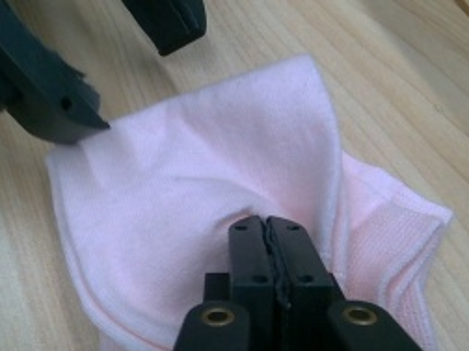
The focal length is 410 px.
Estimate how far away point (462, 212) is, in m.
0.134
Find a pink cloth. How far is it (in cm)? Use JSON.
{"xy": [227, 153], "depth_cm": 10.9}
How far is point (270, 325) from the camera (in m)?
0.067
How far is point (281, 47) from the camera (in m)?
0.154
